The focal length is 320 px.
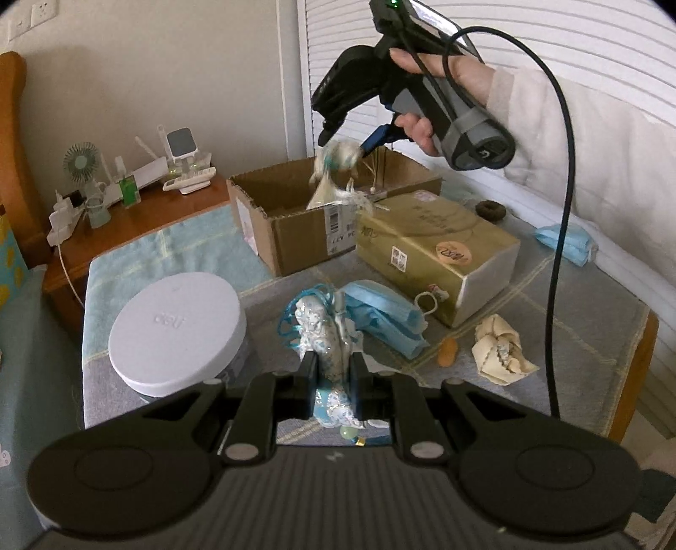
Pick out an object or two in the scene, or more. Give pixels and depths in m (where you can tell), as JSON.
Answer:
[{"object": "dark ring", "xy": [490, 209]}, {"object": "nightstand", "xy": [168, 211], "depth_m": 0.585}, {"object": "crumpled cream pouch", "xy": [500, 349], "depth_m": 0.197}, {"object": "gold box", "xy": [439, 250], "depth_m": 0.236}, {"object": "blue-and-white embroidered pouch", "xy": [323, 334], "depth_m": 0.137}, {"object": "white round lid", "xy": [178, 334], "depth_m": 0.171}]

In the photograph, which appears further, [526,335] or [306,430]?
[526,335]

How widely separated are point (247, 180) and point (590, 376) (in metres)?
0.421

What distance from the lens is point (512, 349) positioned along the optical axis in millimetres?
202

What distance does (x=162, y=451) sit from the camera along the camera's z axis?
0.054 metres

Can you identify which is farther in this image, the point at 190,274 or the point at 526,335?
the point at 526,335

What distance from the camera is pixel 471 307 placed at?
24.7 cm

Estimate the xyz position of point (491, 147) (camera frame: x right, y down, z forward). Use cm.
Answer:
(9.1, -7.9, 15.4)

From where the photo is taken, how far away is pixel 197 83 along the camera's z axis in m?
0.714

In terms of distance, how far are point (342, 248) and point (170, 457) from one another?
29.1 cm

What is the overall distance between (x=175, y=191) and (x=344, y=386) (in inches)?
27.92

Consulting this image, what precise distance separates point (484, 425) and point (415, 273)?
0.202 meters

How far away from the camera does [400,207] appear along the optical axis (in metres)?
0.291

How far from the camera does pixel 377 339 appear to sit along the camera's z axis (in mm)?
249

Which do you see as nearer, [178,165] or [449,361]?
[449,361]

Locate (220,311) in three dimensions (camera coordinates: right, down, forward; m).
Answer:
(-0.069, 0.017, 0.184)

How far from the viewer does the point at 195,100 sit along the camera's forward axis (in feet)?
2.429

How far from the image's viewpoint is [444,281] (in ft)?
0.762
